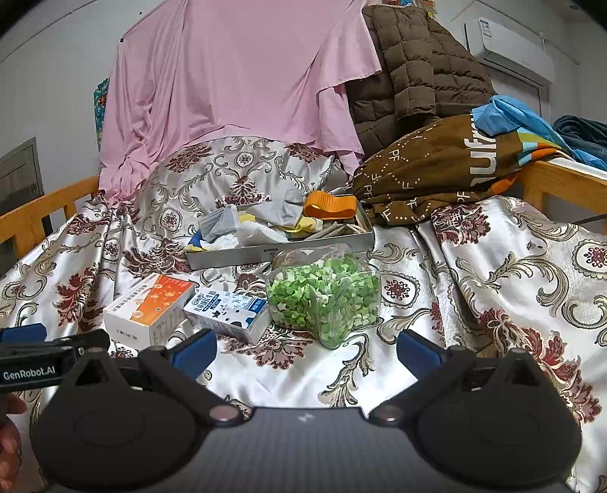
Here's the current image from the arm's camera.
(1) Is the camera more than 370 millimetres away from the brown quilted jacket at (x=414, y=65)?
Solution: yes
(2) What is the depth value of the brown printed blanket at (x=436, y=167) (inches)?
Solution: around 18.3 inches
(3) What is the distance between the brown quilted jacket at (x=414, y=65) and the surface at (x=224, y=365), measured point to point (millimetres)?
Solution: around 842 millimetres
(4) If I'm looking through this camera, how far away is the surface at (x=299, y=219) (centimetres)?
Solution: around 50.2 centimetres
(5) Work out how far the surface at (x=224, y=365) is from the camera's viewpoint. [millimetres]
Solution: around 270 millimetres
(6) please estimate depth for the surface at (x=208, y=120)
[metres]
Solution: around 0.977 metres
